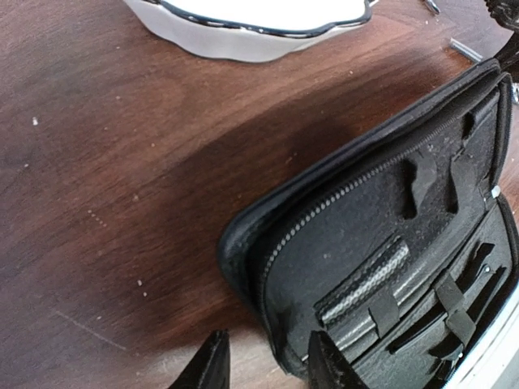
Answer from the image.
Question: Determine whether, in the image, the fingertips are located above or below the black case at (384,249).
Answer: The fingertips appear below the black case at (384,249) in the image.

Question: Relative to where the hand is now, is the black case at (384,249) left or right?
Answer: Easy: right.

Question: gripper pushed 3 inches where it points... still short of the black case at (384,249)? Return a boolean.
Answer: false

